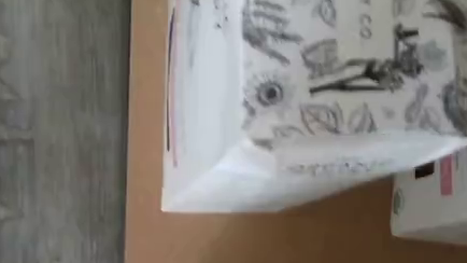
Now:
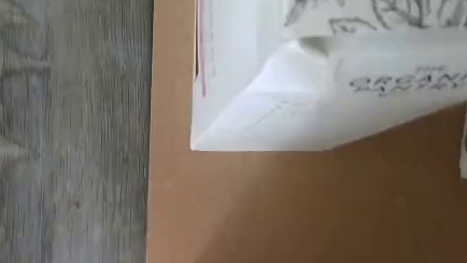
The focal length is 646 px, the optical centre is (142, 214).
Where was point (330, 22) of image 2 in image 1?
[273, 129]
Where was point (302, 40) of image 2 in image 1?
[254, 140]
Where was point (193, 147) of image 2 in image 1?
[164, 209]
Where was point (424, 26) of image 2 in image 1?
[339, 132]
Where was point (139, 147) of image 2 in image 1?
[113, 208]
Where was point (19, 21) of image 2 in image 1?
[8, 97]
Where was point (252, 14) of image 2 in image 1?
[216, 114]
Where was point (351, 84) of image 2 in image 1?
[290, 169]
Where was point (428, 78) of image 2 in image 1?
[346, 165]
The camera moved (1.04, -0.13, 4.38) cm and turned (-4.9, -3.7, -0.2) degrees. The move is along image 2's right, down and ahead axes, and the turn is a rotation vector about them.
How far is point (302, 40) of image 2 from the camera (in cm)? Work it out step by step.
In image 1: (254, 140)
Lens distortion: small
Corrected for the turn = (254, 140) rotated by (4.9, 3.7, 0.2) degrees = (300, 82)
Parallax in y = 82 - 40 = 42 px
Pixels from centre = 82 - 214 = -132 px
Depth = (focal length × move down - pixels from centre × move ahead) / parallax = (646 × (-0.13) - (-132) × 4.38) / 42 = (-83.98 - (-578.16)) / 42 = 494.18 / 42 = 11.8 cm
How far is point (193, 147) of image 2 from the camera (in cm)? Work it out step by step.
In image 1: (164, 209)
Lens distortion: small
Corrected for the turn = (164, 209) rotated by (4.9, 3.7, 0.2) degrees = (206, 154)
Parallax in x = 206 - 193 = 13 px
Pixels from centre = 206 - 142 = 64 px
Depth = (focal length × move right - pixels from centre × move ahead) / parallax = (646 × 1.04 - 64 × 4.38) / 13 = (671.84 - 280.32) / 13 = 391.52 / 13 = 30.1 cm
